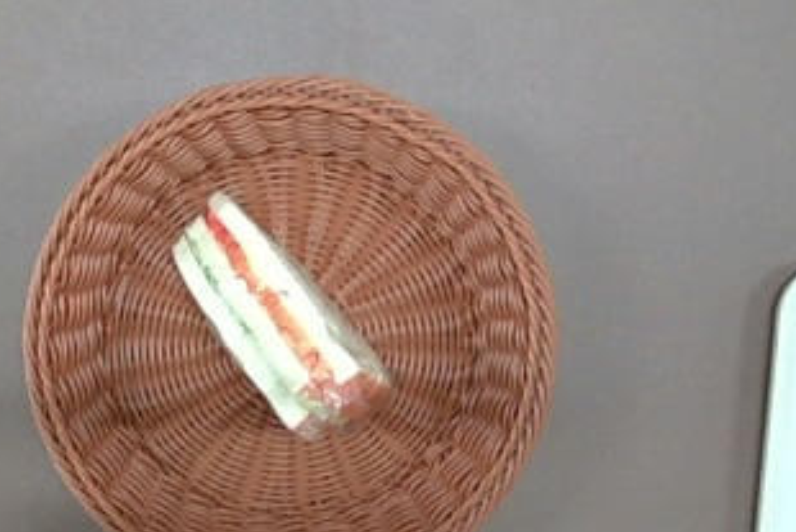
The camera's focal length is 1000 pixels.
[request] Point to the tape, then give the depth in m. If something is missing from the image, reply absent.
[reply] absent
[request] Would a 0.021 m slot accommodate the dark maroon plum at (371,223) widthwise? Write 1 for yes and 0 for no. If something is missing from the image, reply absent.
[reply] absent
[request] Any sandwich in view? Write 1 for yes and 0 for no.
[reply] 1
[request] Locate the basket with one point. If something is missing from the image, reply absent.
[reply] (116,448)
